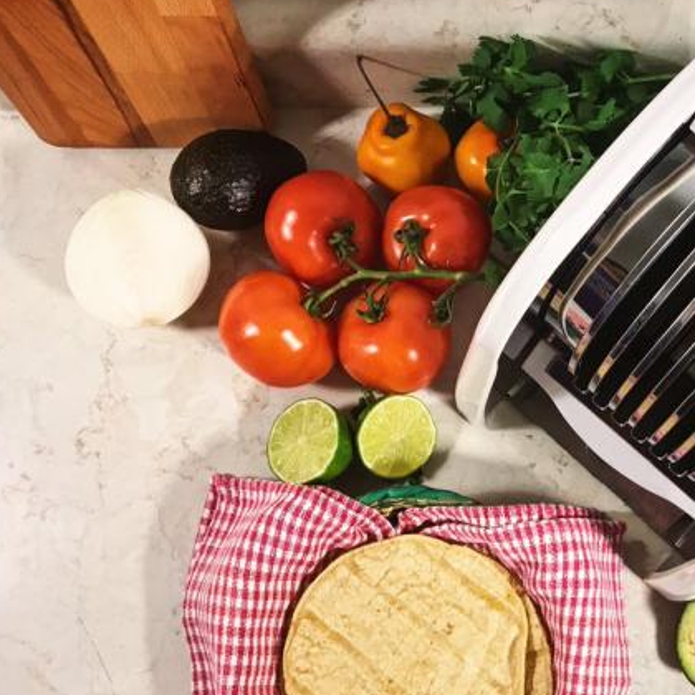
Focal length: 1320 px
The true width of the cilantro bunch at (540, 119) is one hundred eight millimetres.
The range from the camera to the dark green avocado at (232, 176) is eight hundred eighteen millimetres.
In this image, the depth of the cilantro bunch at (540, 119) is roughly seven hundred sixty millimetres.
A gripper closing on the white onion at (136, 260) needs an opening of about eighty-three millimetres.
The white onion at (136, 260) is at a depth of eight hundred seventeen millimetres.
